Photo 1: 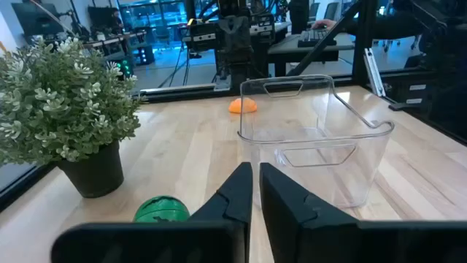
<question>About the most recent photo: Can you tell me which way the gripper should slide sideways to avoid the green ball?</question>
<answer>right</answer>
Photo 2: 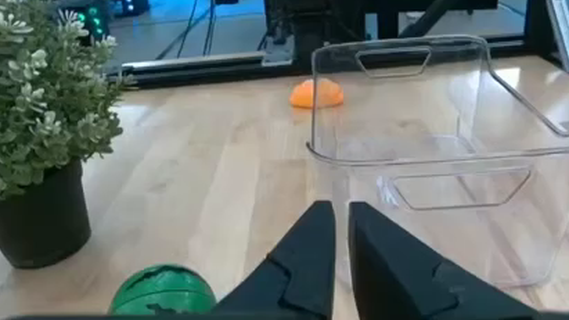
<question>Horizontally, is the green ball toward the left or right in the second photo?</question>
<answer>left</answer>
